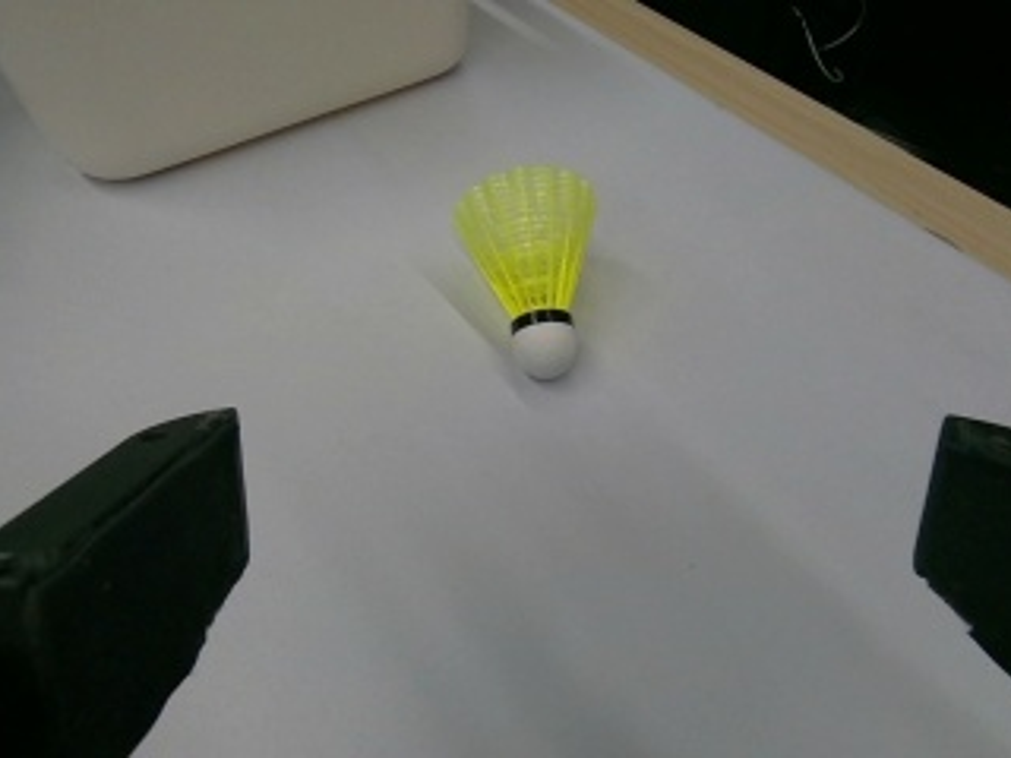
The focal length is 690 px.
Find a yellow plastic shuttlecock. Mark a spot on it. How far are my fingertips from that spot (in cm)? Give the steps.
Where the fingertips would meet: at (565, 418), depth ≈ 11.2 cm
Yellow plastic shuttlecock: at (529, 210), depth ≈ 28.0 cm
Ahead = object depth - fingertip depth = 28.0 - 11.2 = 16.8 cm
Right of the fingertips ≈ -0.1 cm
Down from the fingertips ≈ -7.5 cm
Distance = √(ahead² + right² + down²) = √(16.8² + (-0.1)² + (-7.5)²) = 18.4 cm
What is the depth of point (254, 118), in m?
0.362
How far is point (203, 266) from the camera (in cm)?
32.0
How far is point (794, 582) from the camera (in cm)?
23.8
